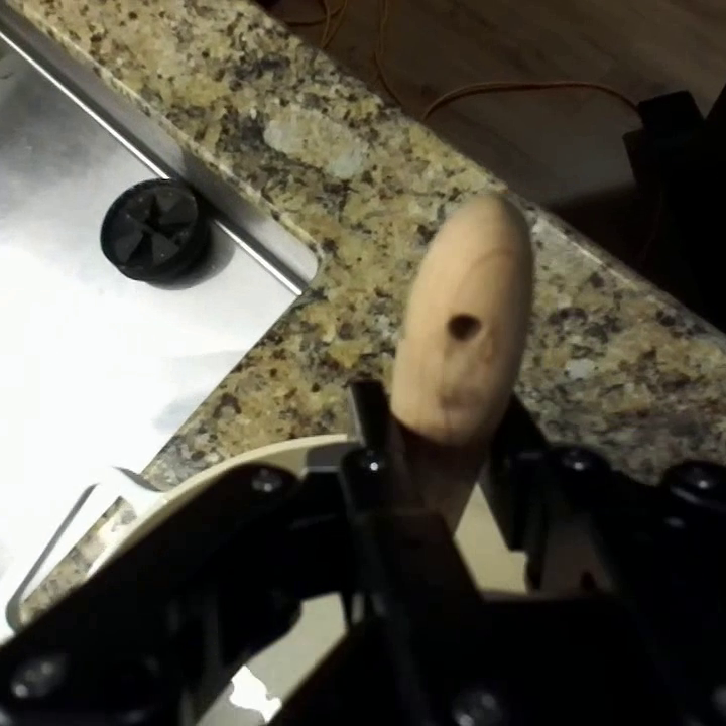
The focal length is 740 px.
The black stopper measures 8.7 centimetres across.
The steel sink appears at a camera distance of 59.3 centimetres.
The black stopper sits 56.7 centimetres from the camera.
